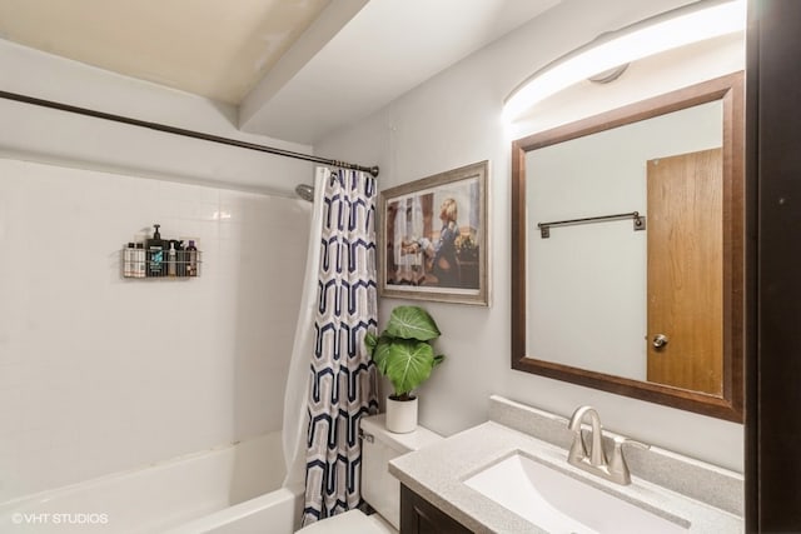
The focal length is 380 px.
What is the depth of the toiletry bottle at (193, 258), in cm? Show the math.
Edge pixels: (192, 239), (192, 277)
Real size ≈ 20.7 cm
Size in pixels = 277 - 239 = 38 px
Depth = focal length · real size / size in pixels = 380 · 20.7 / 38 = 207.0 cm
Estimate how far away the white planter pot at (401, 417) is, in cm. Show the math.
Edge pixels: (398, 397), (398, 434)
Real size ≈ 15.8 cm
Size in pixels = 434 - 397 = 37 px
Depth = focal length · real size / size in pixels = 380 · 15.8 / 37 = 162.3 cm
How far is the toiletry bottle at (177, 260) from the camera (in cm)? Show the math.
Edge pixels: (177, 239), (178, 276)
Real size ≈ 20.2 cm
Size in pixels = √((178 - 177)² + (276 - 239)²) = 37 px
Depth = focal length · real size / size in pixels = 380 · 20.2 / 37 = 207.5 cm
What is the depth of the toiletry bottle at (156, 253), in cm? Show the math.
Edge pixels: (157, 224), (156, 277)
Real size ≈ 27.6 cm
Size in pixels = √((157 - 156)² + (277 - 224)²) = 53 px
Depth = focal length · real size / size in pixels = 380 · 27.6 / 53 = 197.9 cm
